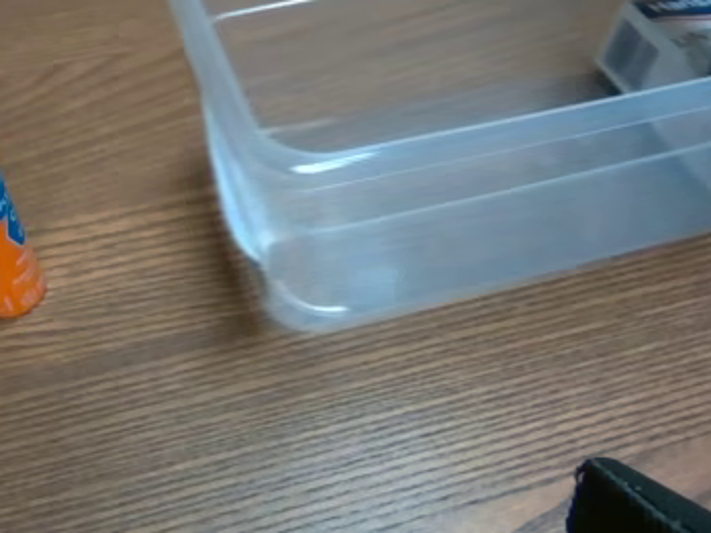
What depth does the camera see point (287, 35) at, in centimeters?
27.3 centimeters
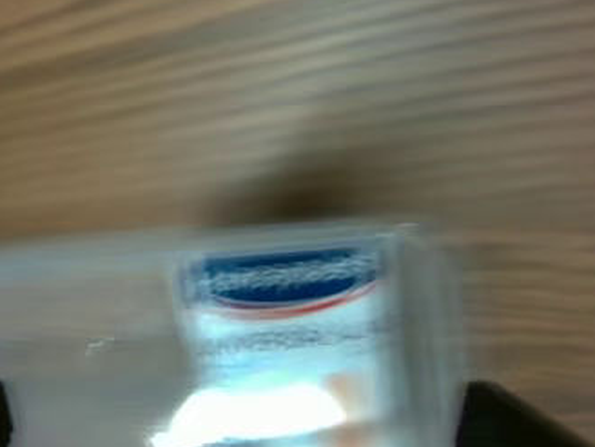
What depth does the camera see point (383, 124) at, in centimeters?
26.4 centimeters
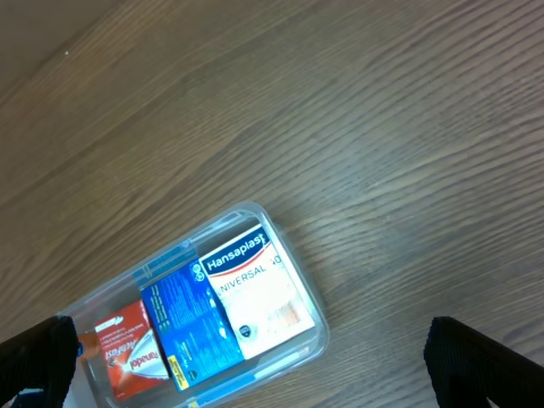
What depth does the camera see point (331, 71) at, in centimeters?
39.1 centimeters
